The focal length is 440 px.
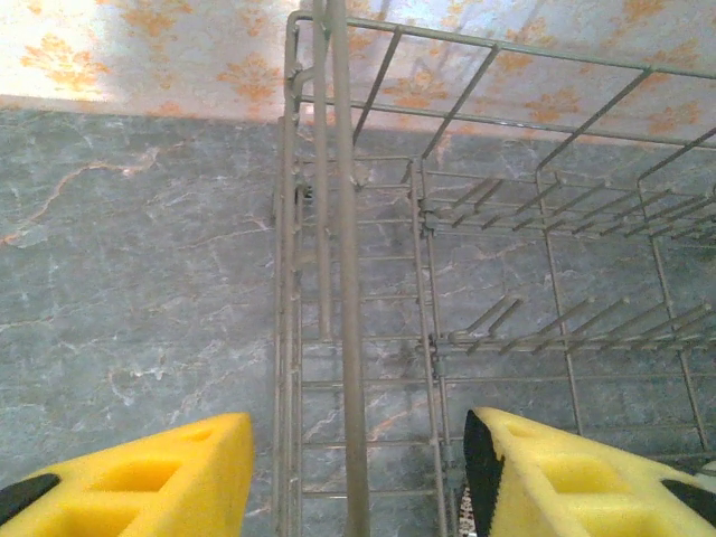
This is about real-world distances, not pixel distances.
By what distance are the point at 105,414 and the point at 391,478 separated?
0.205 metres

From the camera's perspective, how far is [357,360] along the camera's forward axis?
0.100m

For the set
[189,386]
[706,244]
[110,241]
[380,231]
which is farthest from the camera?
[706,244]

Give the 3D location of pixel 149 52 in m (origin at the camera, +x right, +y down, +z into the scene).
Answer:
(-0.155, -0.166, 0.332)

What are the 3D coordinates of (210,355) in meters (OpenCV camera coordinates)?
(-0.104, 0.063, 0.323)

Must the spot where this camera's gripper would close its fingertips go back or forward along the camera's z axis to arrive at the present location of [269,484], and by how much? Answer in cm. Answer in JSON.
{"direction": "forward", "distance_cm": 21.0}

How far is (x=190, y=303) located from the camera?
0.332m

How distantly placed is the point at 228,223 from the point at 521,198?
0.278 meters

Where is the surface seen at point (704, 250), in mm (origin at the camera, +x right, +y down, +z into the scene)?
(370, -21, 458)

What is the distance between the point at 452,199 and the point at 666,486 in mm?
367

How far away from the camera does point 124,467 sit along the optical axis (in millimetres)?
71

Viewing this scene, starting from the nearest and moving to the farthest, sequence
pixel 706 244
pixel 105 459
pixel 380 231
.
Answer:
pixel 105 459
pixel 380 231
pixel 706 244

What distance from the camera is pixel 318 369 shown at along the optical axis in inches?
13.23

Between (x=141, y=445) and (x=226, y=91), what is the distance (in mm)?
360

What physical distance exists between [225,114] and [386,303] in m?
0.220

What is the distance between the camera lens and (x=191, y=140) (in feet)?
1.237

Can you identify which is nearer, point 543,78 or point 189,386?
point 189,386

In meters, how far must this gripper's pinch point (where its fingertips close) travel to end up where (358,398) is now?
0.008

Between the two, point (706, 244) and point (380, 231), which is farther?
point (706, 244)

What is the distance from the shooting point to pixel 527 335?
1.248 ft

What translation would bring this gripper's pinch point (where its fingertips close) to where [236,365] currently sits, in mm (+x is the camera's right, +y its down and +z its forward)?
(-87, 36, 231)

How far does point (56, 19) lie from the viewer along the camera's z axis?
0.301m

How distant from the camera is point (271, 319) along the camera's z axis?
34.1 cm

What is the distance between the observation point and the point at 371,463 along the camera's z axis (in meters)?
0.322

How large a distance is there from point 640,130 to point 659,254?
0.141 meters

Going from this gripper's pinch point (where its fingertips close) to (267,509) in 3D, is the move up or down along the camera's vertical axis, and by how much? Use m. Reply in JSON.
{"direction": "down", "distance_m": 0.129}
